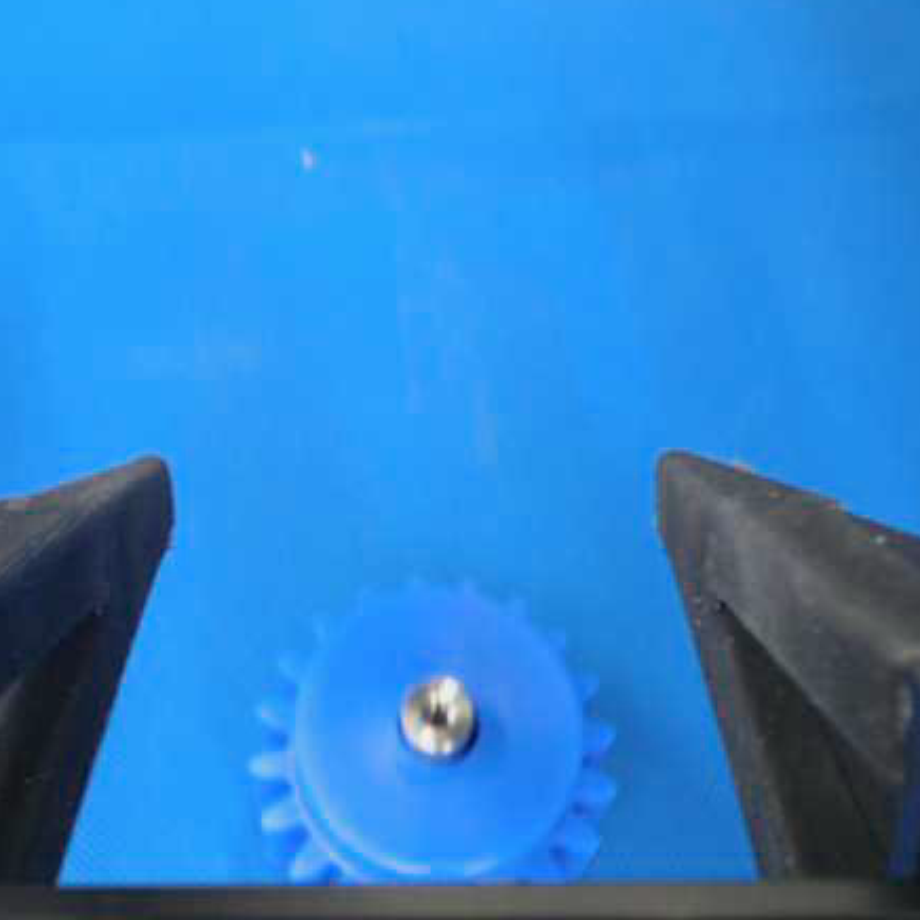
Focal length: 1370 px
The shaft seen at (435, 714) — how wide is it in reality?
1.2 cm
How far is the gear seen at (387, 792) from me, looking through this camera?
22.0 cm
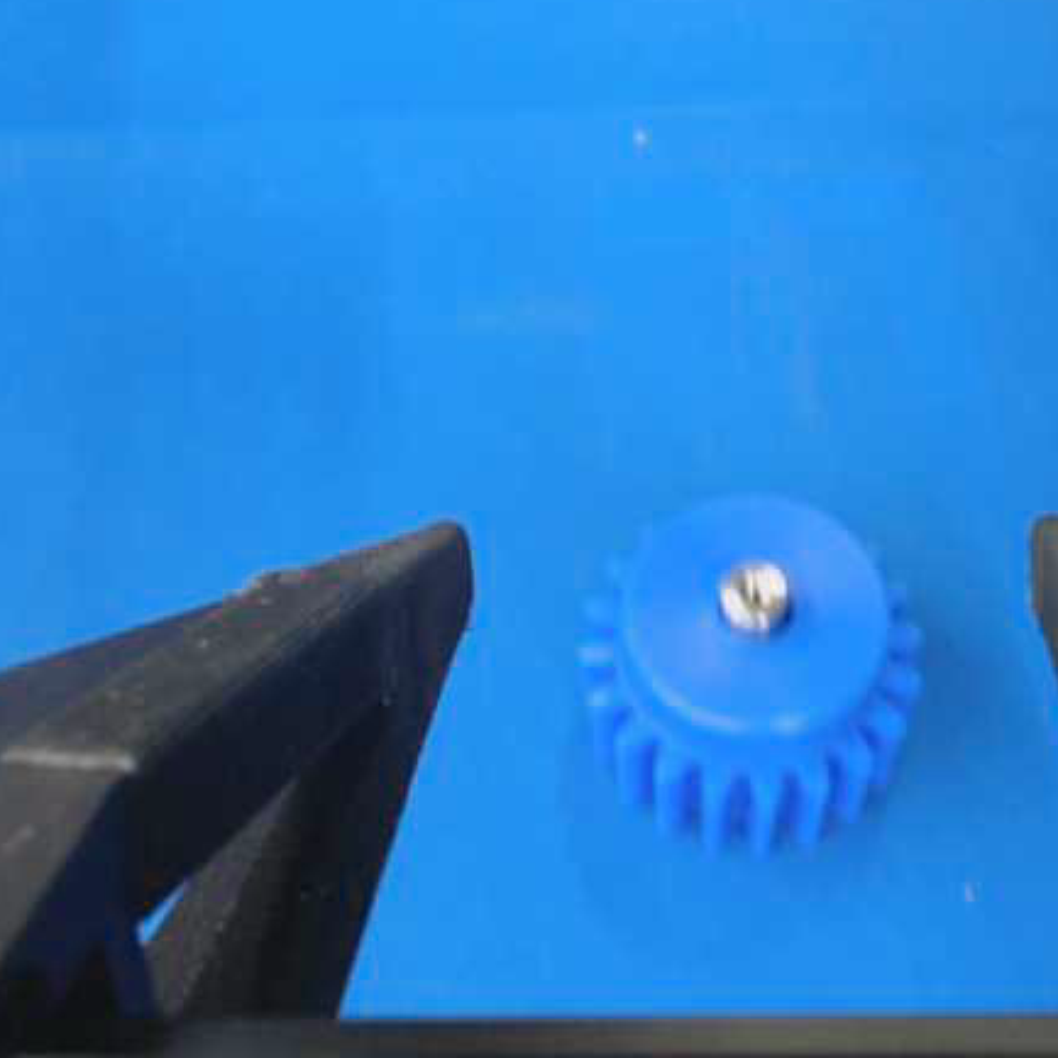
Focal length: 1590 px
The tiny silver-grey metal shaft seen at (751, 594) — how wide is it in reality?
1.3 cm
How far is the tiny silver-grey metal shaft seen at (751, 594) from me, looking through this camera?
28.2 cm
